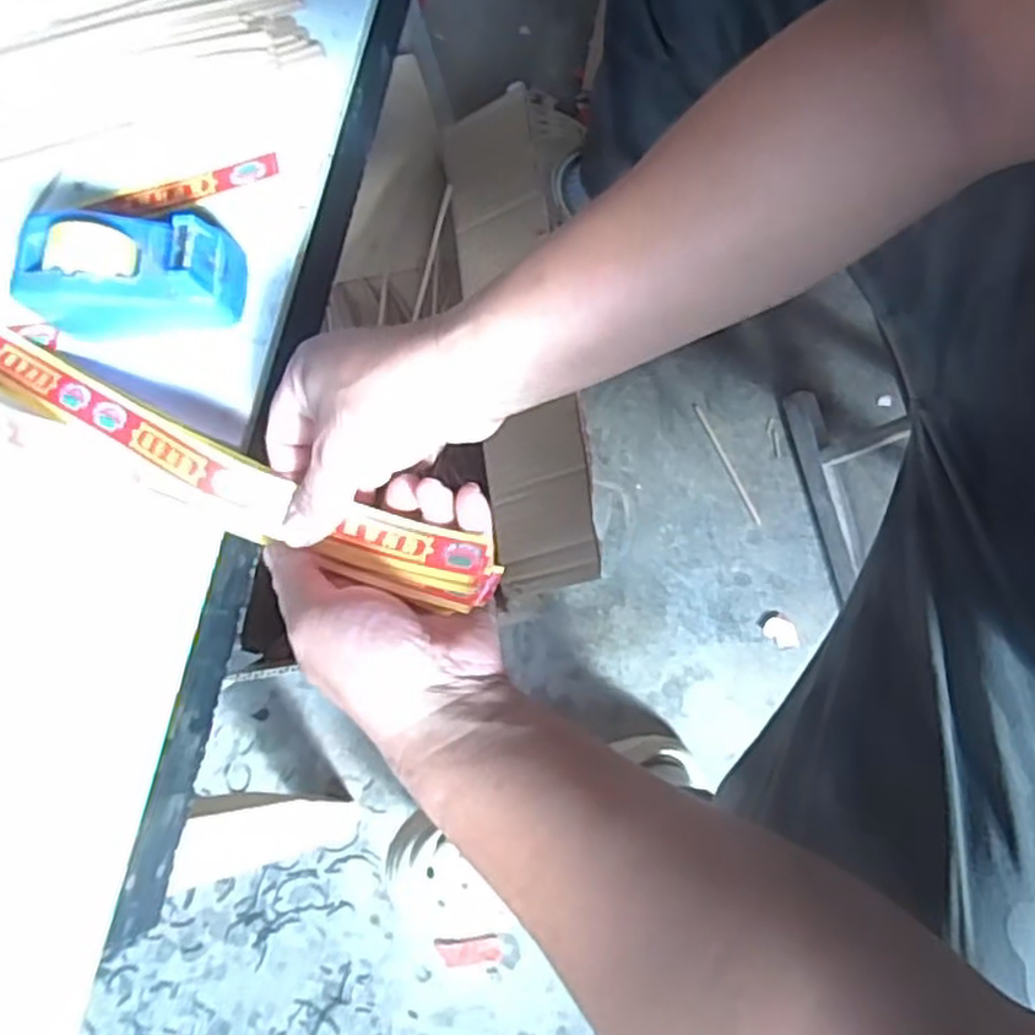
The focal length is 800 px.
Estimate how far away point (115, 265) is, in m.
0.404
